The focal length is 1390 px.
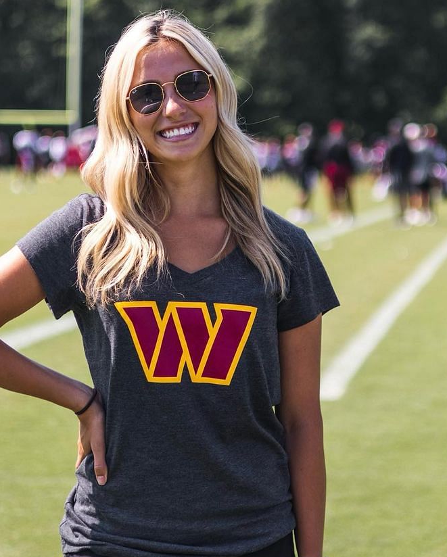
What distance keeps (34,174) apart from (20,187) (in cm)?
804

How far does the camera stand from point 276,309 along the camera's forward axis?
2.57m

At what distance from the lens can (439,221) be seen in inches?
1182

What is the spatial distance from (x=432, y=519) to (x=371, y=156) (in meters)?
69.5

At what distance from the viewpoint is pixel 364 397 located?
28.0 feet

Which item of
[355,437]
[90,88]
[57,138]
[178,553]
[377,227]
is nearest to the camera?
[178,553]

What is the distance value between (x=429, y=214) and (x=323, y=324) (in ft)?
58.4

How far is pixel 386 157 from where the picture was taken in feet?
94.6

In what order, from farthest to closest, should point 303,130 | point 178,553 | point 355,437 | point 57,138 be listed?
point 57,138
point 303,130
point 355,437
point 178,553

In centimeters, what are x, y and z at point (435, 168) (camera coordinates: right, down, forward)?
(479, -248, 3125)

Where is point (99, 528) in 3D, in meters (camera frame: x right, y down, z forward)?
(-0.22, 0.45, 2.52)

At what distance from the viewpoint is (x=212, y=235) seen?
8.51 feet

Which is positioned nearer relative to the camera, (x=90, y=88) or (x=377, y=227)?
(x=377, y=227)

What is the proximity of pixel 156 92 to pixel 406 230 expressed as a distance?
23.4m

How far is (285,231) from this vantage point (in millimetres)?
2665

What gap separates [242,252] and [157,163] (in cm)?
25

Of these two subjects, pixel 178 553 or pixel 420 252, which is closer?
pixel 178 553

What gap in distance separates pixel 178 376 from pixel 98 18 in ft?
256

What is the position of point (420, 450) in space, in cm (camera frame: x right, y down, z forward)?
(101, 88, 710)

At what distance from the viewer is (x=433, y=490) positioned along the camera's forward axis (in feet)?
20.6

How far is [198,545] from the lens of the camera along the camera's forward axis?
2490mm

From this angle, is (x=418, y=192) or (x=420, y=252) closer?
(x=420, y=252)

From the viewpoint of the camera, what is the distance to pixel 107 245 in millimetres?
2513
